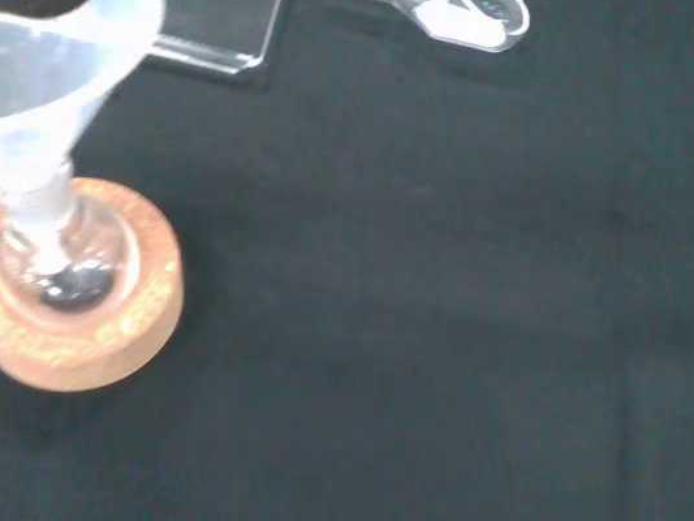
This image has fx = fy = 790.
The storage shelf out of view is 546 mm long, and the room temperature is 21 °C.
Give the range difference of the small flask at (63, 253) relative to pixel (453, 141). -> Around -119 mm
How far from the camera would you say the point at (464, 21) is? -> Around 429 mm
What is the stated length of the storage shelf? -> The storage shelf is stated to be 546 mm long.
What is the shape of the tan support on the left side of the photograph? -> The tan support is a thick, round ring.
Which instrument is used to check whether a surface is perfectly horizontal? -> A spirit level
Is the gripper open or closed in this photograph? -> This cannot be determined, as no gripper fingers are clearly visible in the photograph.
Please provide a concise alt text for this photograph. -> A clear glass vessel with a translucent funnel rests on a tan support on a dark surface, with transparent items at the top edge.
